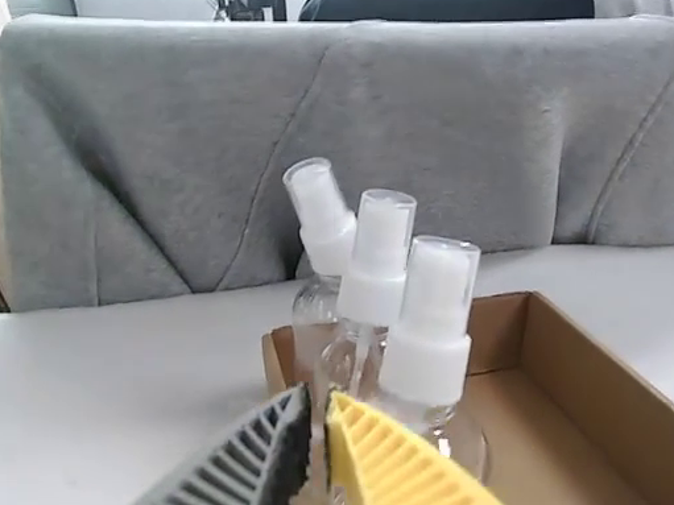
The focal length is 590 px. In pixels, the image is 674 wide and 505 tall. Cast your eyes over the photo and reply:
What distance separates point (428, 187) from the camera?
1.228ft

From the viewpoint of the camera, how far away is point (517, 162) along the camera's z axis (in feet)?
1.203

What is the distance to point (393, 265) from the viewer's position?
193mm

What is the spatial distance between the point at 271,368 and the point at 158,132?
0.153 metres

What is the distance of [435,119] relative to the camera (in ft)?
1.105

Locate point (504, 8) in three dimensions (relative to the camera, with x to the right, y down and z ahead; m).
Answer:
(0.153, -0.223, 0.552)

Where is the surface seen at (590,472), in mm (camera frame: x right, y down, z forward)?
(119, 103, 273)

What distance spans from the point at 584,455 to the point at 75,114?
1.064 feet

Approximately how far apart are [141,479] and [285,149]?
192 mm

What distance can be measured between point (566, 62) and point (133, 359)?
305mm

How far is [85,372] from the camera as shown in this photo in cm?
36.3

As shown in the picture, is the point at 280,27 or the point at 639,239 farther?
the point at 639,239

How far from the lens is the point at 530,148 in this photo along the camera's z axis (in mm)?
358

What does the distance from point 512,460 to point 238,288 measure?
233 mm

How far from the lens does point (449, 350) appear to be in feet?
0.554

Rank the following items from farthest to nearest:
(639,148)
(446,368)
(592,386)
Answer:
(639,148) → (592,386) → (446,368)

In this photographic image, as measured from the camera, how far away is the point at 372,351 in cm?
20.7

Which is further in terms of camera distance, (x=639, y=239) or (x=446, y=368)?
(x=639, y=239)

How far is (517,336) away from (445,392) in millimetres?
176

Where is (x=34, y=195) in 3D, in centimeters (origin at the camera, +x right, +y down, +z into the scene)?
(-18.2, -3.4, 36.8)

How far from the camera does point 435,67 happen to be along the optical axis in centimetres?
31.3

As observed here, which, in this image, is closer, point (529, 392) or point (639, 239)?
point (529, 392)

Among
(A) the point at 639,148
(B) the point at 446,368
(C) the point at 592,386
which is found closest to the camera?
(B) the point at 446,368
